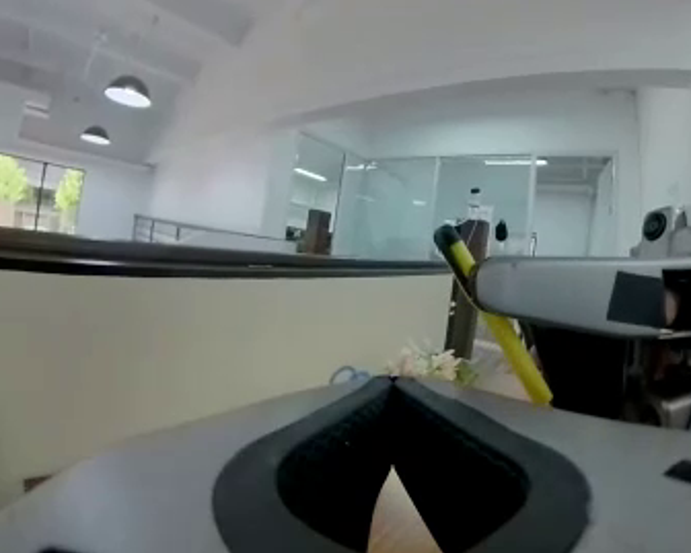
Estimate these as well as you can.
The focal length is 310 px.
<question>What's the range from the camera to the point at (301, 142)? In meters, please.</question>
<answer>3.74 m</answer>
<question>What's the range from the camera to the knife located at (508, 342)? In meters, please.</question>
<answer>0.13 m</answer>
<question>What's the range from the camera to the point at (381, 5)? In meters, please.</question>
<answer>2.05 m</answer>
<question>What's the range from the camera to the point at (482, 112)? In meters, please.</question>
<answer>3.15 m</answer>
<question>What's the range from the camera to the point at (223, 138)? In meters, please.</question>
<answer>3.89 m</answer>
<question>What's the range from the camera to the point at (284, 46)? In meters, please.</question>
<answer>2.83 m</answer>
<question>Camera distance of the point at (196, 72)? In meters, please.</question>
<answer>4.08 m</answer>
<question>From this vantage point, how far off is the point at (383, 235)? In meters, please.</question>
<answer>4.25 m</answer>
